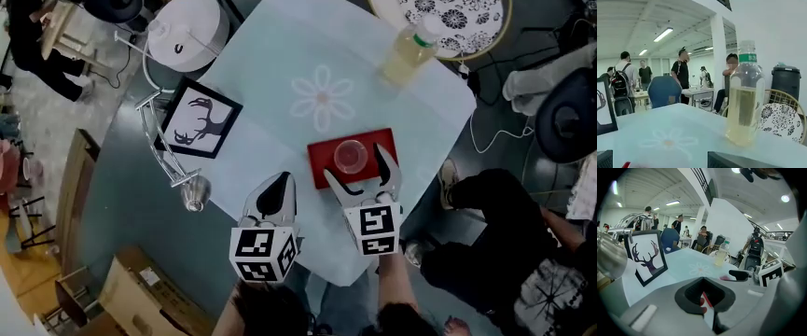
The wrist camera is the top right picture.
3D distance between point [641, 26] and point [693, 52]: 3.0 m.
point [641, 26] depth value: 2.6 m.
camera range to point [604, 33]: 2.1 m.
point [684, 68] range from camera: 2.2 m.
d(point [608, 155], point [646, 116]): 0.4 m.
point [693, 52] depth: 5.3 m.
